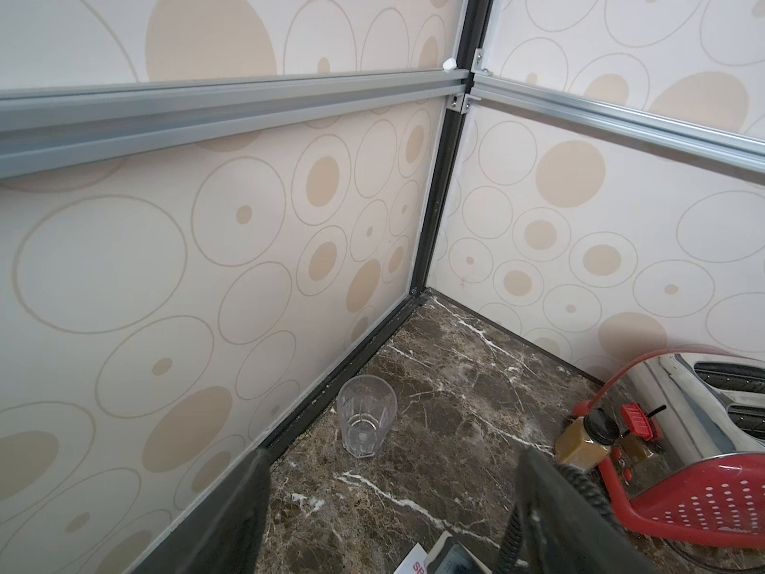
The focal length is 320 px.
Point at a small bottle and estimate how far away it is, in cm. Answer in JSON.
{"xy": [584, 443], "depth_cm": 45.4}
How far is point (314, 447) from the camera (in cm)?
47.6
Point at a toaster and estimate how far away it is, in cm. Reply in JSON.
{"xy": [727, 467], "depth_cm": 35.3}
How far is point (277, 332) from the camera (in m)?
0.44
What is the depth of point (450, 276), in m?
0.78
